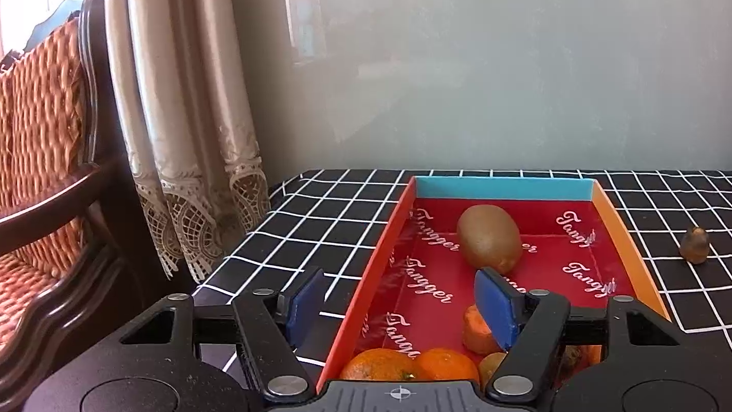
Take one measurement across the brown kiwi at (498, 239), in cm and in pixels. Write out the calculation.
Real size ≈ 5.2 cm
Edges: (457, 231), (521, 244)
Size in the image = √((521 − 457)² + (244 − 231)²) = 65 px
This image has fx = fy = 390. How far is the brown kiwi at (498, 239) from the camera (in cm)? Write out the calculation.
Depth = focal length × real size ÷ size in the image = 390 × 5.2 ÷ 65 = 31.2 cm
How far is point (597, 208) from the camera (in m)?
0.296
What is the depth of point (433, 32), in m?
0.489
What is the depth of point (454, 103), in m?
0.520
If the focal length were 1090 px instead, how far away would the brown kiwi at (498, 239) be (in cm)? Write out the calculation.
Depth = focal length × real size ÷ size in the image = 1090 × 5.2 ÷ 65 = 87.2 cm
